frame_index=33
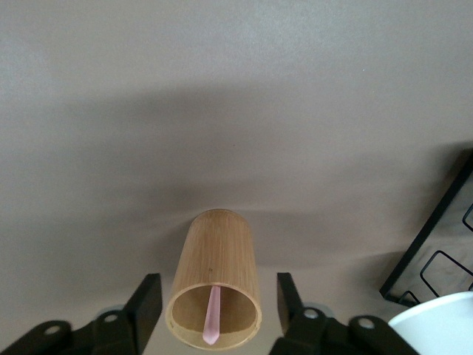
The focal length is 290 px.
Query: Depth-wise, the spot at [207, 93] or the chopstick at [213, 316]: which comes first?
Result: the chopstick at [213, 316]
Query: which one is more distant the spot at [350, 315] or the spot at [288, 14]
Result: the spot at [350, 315]
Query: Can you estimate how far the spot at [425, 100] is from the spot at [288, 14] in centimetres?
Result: 17.1 cm
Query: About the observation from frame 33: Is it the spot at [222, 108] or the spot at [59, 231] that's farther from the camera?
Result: the spot at [59, 231]
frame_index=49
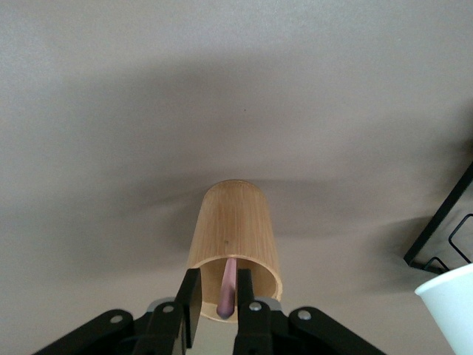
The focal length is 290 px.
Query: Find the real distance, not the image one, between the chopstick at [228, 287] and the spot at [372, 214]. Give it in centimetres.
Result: 23.9 cm
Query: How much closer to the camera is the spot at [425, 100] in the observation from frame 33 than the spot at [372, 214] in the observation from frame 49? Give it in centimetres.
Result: 4.8 cm
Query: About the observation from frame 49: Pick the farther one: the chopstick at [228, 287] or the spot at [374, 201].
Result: the spot at [374, 201]
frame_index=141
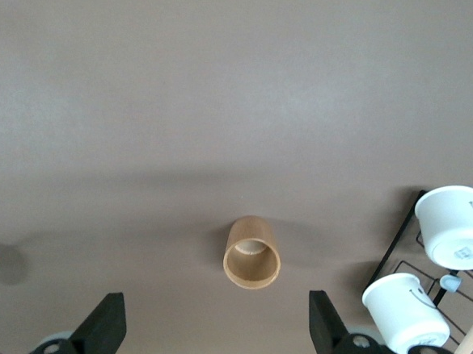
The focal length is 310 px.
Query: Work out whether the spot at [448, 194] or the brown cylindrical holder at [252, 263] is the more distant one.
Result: the brown cylindrical holder at [252, 263]
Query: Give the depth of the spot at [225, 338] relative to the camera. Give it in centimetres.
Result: 60.9 cm
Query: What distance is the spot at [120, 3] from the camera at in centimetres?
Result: 52.5 cm
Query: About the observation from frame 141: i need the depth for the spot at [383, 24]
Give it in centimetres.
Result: 51.2 cm
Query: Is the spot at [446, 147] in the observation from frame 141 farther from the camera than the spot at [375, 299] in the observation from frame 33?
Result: yes
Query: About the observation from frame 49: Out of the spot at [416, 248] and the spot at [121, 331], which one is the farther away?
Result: the spot at [416, 248]
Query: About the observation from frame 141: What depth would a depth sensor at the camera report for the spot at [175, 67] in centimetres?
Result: 53.7 cm
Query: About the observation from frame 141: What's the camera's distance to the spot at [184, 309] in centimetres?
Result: 60.3 cm
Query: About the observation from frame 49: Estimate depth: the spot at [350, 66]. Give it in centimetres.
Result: 27.2 cm
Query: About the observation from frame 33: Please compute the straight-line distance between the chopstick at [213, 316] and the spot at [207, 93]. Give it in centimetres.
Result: 20.9 cm
